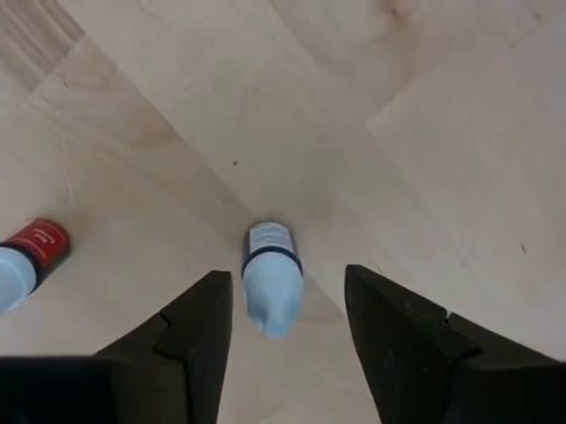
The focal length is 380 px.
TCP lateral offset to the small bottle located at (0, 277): 8 cm left.
